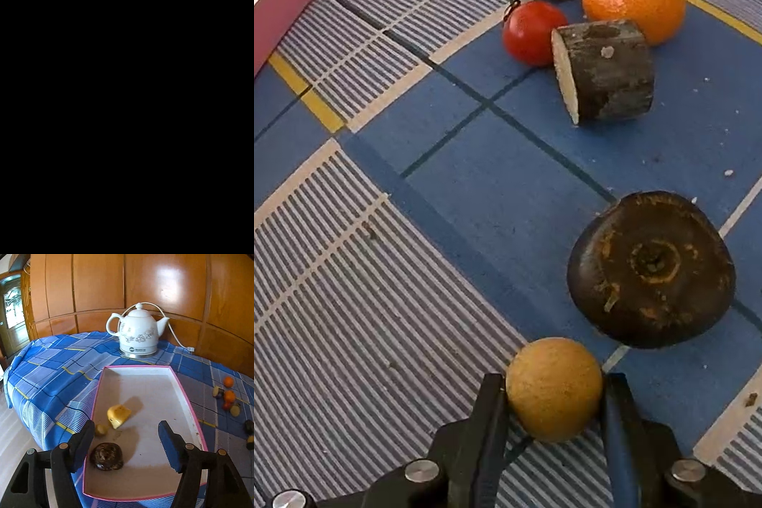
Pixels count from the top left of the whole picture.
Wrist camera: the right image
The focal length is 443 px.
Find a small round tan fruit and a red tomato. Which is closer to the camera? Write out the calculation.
Small round tan fruit: at (554, 389), depth ~ 10.4 cm
Red tomato: at (534, 32), depth ~ 14.2 cm
Comparison: 10.4 < 14.2
Answer: small round tan fruit
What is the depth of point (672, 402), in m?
0.12
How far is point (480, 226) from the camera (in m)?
0.14
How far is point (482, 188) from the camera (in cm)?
14.4
